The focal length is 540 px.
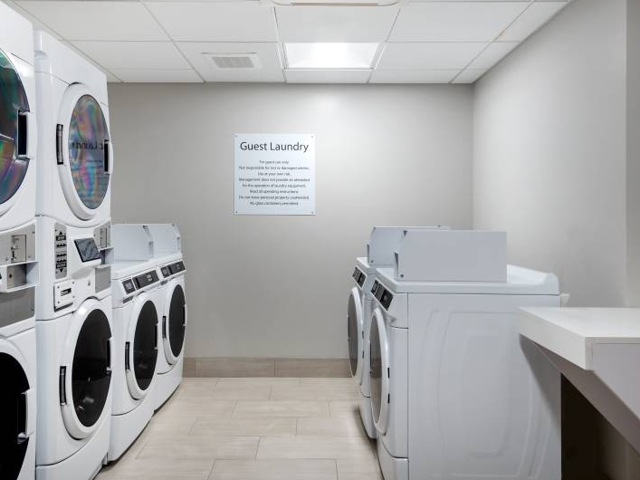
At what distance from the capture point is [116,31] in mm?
3032

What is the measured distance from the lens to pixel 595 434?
8.34ft

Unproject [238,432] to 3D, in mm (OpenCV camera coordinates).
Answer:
(-474, 1112, 3166)

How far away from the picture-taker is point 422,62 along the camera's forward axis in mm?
3648

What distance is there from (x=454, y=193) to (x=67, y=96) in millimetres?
3037

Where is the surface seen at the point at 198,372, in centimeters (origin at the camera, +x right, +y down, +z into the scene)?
(-95, 104, 426)

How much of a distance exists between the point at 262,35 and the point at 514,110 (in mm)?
1629

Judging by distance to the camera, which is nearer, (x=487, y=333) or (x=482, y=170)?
(x=487, y=333)

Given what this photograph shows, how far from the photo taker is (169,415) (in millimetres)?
3428

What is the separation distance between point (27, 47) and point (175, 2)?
3.22 ft

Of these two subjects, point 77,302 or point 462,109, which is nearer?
point 77,302

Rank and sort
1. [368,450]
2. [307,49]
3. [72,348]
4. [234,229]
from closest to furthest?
[72,348] < [368,450] < [307,49] < [234,229]

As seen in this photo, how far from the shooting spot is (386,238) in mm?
3013

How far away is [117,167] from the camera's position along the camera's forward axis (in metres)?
4.23

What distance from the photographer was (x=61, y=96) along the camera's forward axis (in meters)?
2.05

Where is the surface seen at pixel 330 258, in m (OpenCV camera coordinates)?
(0.08, 0.14, 4.30)

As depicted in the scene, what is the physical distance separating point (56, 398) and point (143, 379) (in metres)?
1.03

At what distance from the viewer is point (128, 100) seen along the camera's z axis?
421cm

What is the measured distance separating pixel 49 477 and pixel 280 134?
288 cm

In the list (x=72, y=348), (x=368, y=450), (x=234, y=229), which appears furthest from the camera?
(x=234, y=229)

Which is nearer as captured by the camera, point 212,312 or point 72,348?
point 72,348

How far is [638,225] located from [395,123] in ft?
7.55

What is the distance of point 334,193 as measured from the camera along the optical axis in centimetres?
428
